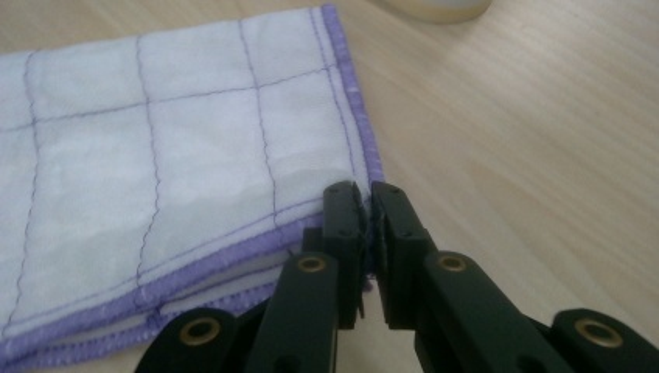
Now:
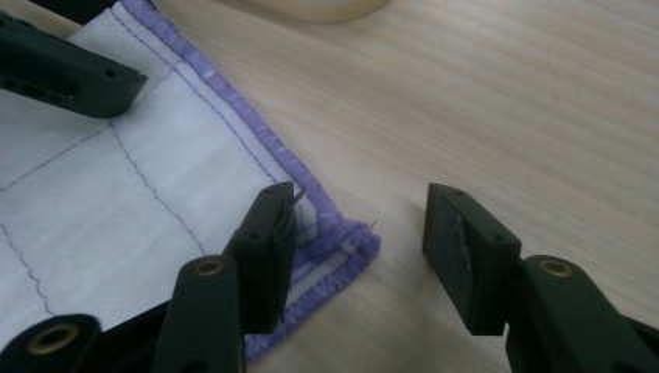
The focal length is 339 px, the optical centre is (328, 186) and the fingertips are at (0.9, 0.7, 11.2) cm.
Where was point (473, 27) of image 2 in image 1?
[540, 49]
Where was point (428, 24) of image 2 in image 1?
[505, 39]
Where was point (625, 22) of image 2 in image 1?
out of view
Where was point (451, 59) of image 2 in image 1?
[520, 69]
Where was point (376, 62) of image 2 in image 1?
[461, 58]
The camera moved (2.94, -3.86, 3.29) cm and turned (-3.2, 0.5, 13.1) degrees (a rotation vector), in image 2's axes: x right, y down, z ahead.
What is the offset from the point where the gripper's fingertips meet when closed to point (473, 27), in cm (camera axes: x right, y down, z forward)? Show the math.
Same point in image 1: (540, 49)
Lens distortion: small
Without the rotation = (540, 49) rotated by (3.2, -0.5, -13.1) degrees = (502, -18)
Disparity in y = -18 - 27 = -45 px
Pixels from centre = -18 - 186 = -204 px
Depth = (focal length * move down - pixels from centre * move ahead) / disparity = (339 * (-3.86) - (-204) * 3.29) / (-45) = (-1308.54 - (-671.16)) / (-45) = -637.38 / (-45) = 14.2 cm
Right of the camera = (x - centre x) * depth / focal length = (473 - 328) * 14.2 / 339 = 6.1 cm
Down from the camera = (y - centre y) * depth / focal length = (27 - 186) * 14.2 / 339 = -6.7 cm
Offset = (right, down, depth) - fingertips = (6.1, -6.7, 14.2) - (0.9, 0.7, 11.2) = (5.2, -7.4, 3.0) cm
Between the fingers? no
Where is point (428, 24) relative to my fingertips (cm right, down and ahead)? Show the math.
Same point in image 1: (505, 39)
Lens distortion: small
Without the rotation = (505, 39) rotated by (3.2, -0.5, -13.1) degrees = (465, -21)
Disparity in y = -21 - 24 = -45 px
Pixels from centre = -21 - 186 = -207 px
Depth = (focal length * move down - pixels from centre * move ahead) / disparity = (339 * (-3.86) - (-207) * 3.29) / (-45) = (-1308.54 - (-681.03)) / (-45) = -627.51 / (-45) = 13.9 cm
Right of the camera = (x - centre x) * depth / focal length = (428 - 328) * 13.9 / 339 = 4.1 cm
Down from the camera = (y - centre y) * depth / focal length = (24 - 186) * 13.9 / 339 = -6.6 cm
Offset = (right, down, depth) - fingertips = (4.1, -6.6, 13.9) - (0.9, 0.7, 11.2) = (3.2, -7.3, 2.7) cm
Between the fingers? no
